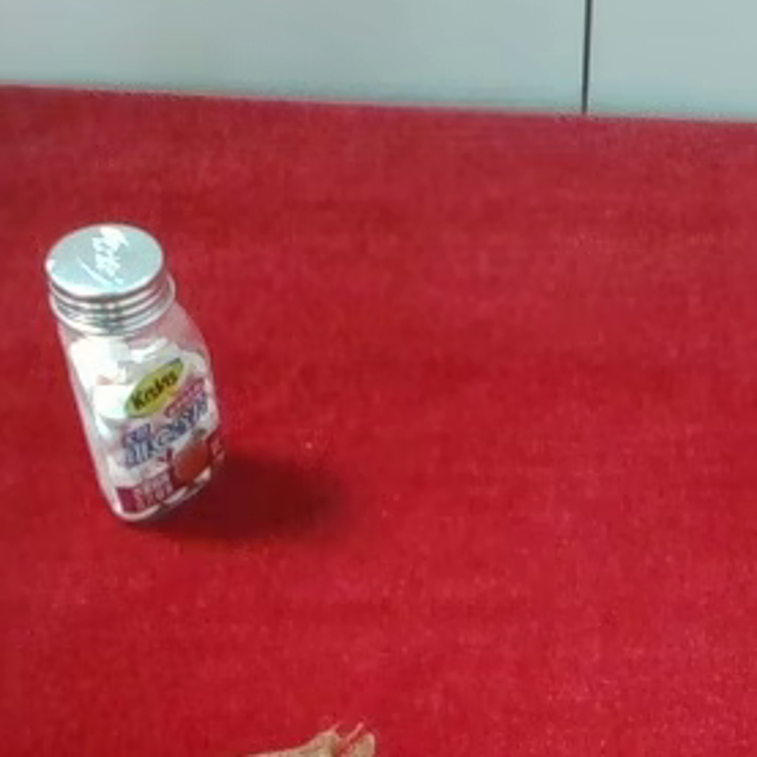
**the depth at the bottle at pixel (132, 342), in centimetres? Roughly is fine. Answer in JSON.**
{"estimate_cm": 46}

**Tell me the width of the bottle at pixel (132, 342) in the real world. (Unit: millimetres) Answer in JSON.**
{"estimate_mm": 40}

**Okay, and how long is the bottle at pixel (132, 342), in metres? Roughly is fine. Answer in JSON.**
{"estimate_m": 0.09}

